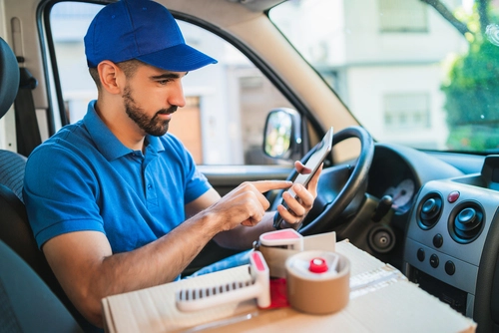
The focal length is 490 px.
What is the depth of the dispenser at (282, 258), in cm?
70.0
